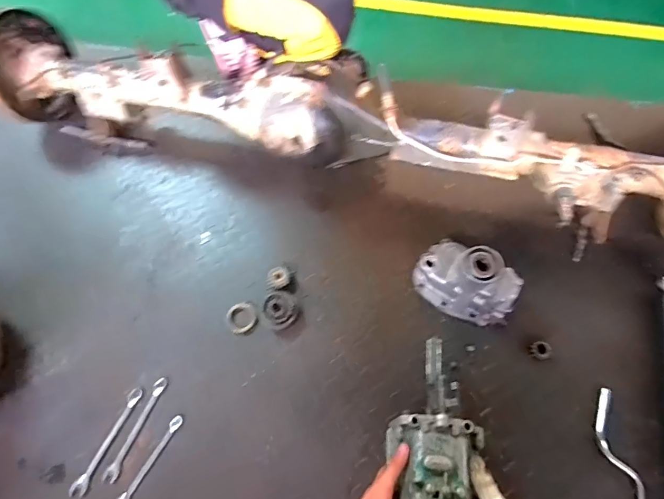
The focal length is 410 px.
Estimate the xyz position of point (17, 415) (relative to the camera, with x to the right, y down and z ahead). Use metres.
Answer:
(-0.546, 0.288, 0.745)

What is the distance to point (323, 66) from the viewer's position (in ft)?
2.457

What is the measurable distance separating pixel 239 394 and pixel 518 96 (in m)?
0.901

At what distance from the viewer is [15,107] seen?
91.2 cm

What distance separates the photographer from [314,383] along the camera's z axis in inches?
29.34

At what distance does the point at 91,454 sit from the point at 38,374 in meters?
0.184

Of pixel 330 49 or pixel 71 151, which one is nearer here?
pixel 330 49

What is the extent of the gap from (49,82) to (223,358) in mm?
686

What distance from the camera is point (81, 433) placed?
28.23 inches

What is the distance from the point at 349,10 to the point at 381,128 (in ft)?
0.655

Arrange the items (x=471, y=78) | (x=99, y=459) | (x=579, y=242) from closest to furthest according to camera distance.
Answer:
(x=99, y=459) < (x=579, y=242) < (x=471, y=78)

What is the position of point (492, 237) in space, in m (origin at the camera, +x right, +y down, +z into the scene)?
(0.344, -0.026, 0.851)

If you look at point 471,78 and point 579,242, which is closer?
point 579,242

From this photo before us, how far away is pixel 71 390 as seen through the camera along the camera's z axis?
2.457 feet

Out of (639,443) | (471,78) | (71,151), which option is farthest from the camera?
(471,78)

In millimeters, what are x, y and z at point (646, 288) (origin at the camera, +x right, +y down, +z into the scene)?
(566, 70, 705)

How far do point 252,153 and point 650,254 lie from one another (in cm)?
86.8

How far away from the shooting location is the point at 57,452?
702 millimetres

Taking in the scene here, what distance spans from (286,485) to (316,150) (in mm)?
589

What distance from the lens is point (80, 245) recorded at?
89.7cm

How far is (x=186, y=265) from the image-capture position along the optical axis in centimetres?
85.6

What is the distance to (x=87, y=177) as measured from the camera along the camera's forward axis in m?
0.970

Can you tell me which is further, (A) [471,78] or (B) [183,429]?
(A) [471,78]
